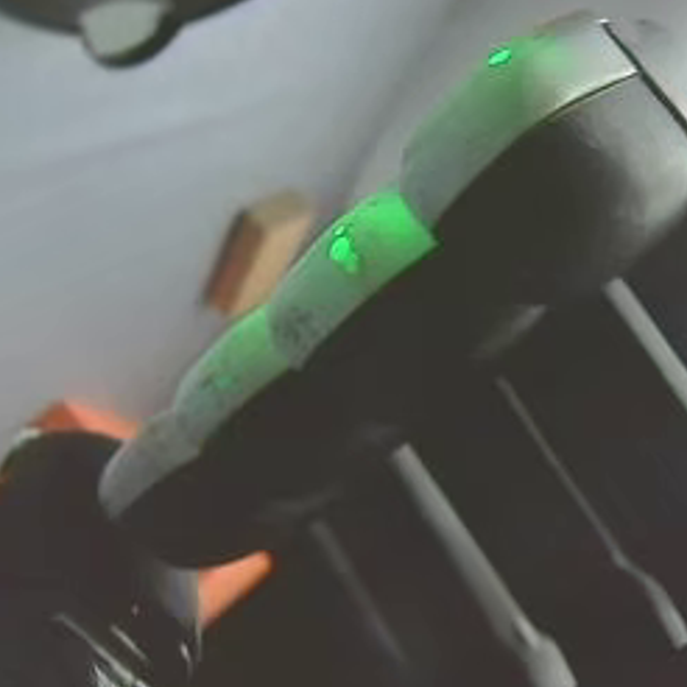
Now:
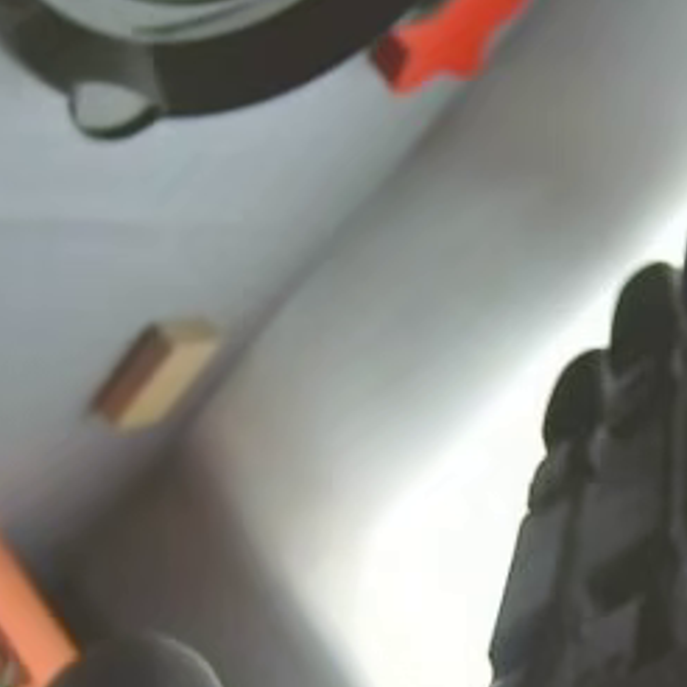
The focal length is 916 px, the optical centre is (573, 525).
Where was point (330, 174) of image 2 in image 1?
[389, 10]
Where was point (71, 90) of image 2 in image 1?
[79, 27]
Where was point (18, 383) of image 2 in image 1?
[127, 297]
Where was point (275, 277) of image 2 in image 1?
[354, 132]
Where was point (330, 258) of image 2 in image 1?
[409, 96]
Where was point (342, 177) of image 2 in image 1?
[402, 8]
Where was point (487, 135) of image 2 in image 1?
out of view
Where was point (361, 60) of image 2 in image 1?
out of view
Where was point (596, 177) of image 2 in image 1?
out of view
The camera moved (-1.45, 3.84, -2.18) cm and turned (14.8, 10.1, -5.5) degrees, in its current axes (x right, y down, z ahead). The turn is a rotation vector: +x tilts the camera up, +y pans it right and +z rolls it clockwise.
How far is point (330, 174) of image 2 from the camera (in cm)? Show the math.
Match in image 1: (389, 10)
Lens distortion: small
Without the rotation = (389, 10) rotated by (-14.8, -10.1, 5.5) degrees = (279, 251)
Shift in y = 251 - 174 = 77 px
Pixels from centre = 251 - 525 = -274 px
Depth = (focal length * move down - pixels from centre * move ahead) / shift = (916 * 3.84 - (-274) * (-2.18)) / 77 = (3517.44 - 597.32) / 77 = 2920.12 / 77 = 37.9 cm
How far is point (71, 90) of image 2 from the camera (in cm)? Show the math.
Match in image 1: (79, 27)
Lens distortion: small
Without the rotation = (79, 27) rotated by (-14.8, -10.1, 5.5) degrees = (-41, 215)
Shift in y = 215 - 90 = 125 px
Pixels from centre = 215 - 525 = -310 px
Depth = (focal length * move down - pixels from centre * move ahead) / shift = (916 * 3.84 - (-310) * (-2.18)) / 125 = (3517.44 - 675.8) / 125 = 2841.64 / 125 = 22.7 cm
